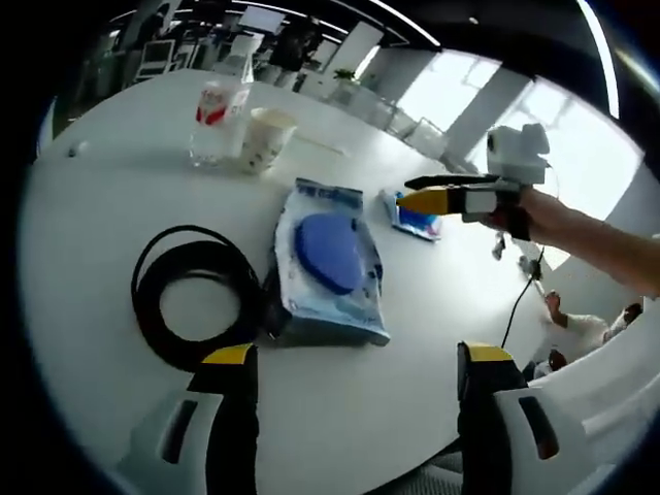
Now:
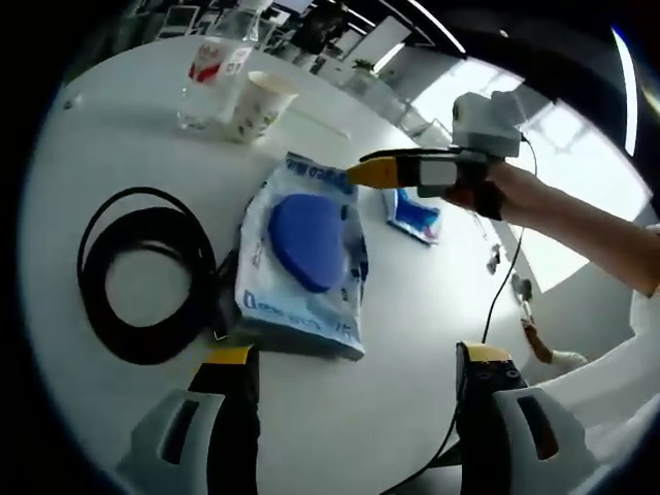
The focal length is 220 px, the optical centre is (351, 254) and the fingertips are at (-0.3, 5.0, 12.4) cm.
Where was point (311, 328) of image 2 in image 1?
[345, 321]
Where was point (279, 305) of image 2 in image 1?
[316, 307]
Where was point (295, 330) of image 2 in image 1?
[333, 324]
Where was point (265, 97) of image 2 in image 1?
[270, 133]
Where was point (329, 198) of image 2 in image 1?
[340, 214]
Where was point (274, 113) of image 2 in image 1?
[280, 146]
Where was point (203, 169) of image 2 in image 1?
[226, 203]
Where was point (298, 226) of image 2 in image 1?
[319, 242]
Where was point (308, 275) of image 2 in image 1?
[334, 281]
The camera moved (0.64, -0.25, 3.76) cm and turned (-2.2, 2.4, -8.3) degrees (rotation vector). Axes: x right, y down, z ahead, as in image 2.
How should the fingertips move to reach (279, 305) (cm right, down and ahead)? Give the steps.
Same point in image 1: (316, 307)
Lens distortion: too large to triangulate
Estimated depth ≈ 14.0 cm
Right of the camera ≈ -4.9 cm
Down from the camera ≈ 3.5 cm
From the fingertips = (right, down, depth) − fingertips = (-4.9, 3.5, 14.0) − (-0.3, 5.0, 12.4) = (-4.6, -1.5, 1.6) cm
Between the fingers? no
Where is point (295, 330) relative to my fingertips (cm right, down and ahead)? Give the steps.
Same point in image 1: (333, 324)
Lens distortion: too large to triangulate
Estimated depth ≈ 12.6 cm
Right of the camera ≈ -3.4 cm
Down from the camera ≈ 4.7 cm
From the fingertips = (right, down, depth) − fingertips = (-3.4, 4.7, 12.6) − (-0.3, 5.0, 12.4) = (-3.1, -0.3, 0.2) cm
Between the fingers? maybe
